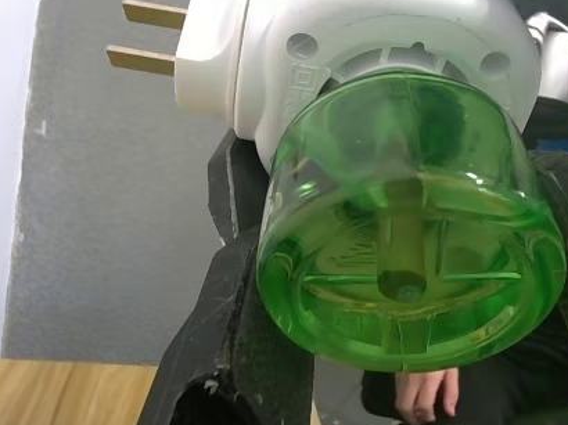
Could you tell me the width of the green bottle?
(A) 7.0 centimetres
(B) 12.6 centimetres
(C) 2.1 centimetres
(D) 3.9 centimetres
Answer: D
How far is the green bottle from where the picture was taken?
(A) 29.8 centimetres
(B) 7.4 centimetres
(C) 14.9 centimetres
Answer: B
